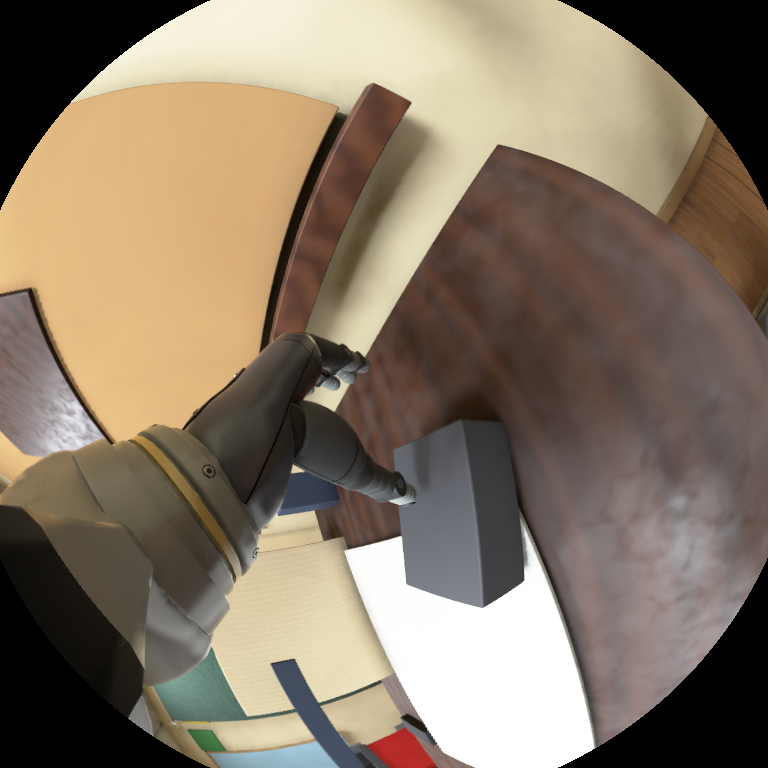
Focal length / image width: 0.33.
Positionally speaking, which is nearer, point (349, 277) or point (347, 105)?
point (347, 105)

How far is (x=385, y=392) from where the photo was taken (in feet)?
1.081

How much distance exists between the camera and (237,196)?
0.158m

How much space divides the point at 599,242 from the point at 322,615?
2.035 feet

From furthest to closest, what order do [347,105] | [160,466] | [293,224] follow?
[293,224]
[347,105]
[160,466]

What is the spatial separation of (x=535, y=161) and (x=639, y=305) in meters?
0.154

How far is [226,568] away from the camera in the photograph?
0.045 meters

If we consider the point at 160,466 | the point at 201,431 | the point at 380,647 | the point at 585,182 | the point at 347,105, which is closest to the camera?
the point at 160,466

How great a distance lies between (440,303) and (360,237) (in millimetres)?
130

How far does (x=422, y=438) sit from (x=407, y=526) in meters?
0.078

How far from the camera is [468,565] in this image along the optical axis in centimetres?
12.6

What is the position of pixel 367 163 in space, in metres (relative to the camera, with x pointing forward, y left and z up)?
(0.162, 0.014, 0.191)

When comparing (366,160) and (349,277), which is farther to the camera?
(349,277)

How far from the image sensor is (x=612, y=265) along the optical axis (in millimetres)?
105

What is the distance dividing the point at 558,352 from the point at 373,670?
0.602 metres

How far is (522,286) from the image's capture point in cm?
16.9

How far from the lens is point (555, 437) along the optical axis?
5.83 inches

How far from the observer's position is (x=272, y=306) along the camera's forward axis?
30.5 centimetres

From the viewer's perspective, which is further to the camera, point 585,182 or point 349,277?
point 349,277

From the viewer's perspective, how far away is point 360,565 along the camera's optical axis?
36.8 centimetres

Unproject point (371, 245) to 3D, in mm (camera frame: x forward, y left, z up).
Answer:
(284, 16, 173)

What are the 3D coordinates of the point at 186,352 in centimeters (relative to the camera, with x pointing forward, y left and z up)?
(26.5, 26.3, 4.2)

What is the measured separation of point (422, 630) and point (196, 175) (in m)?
0.566
